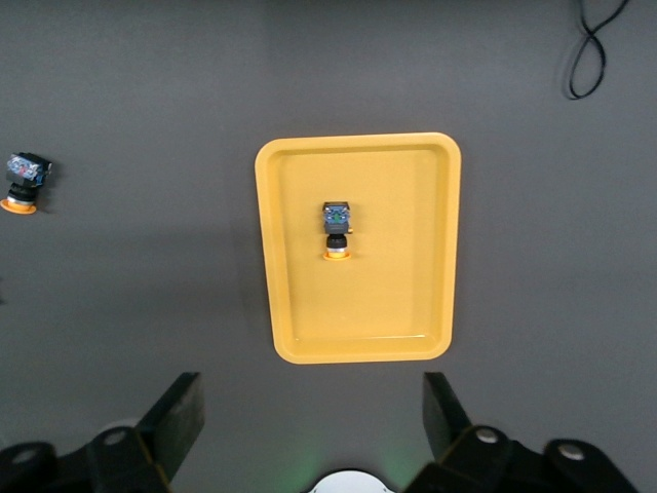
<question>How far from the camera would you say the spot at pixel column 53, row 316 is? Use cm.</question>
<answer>62.2 centimetres</answer>
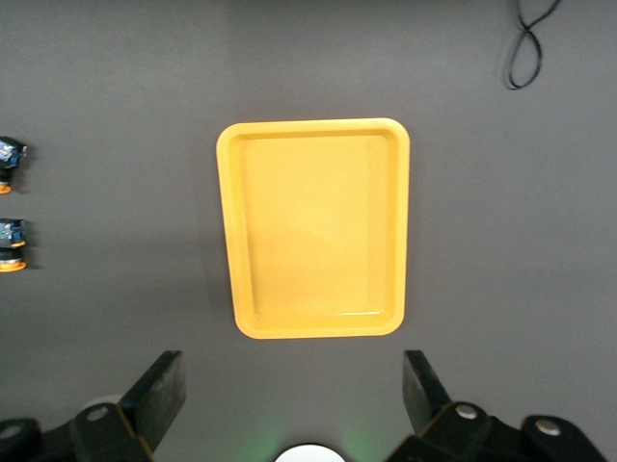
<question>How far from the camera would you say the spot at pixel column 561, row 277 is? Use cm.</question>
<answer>59.3 centimetres</answer>
